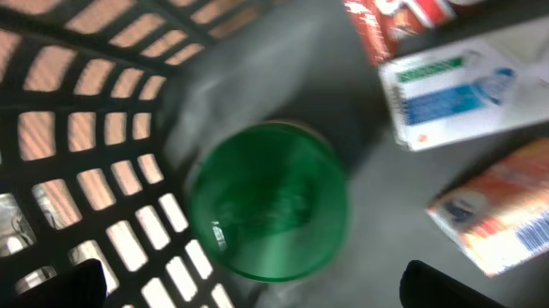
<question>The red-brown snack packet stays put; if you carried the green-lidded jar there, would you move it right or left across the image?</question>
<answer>right</answer>
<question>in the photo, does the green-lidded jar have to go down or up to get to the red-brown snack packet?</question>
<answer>up</answer>
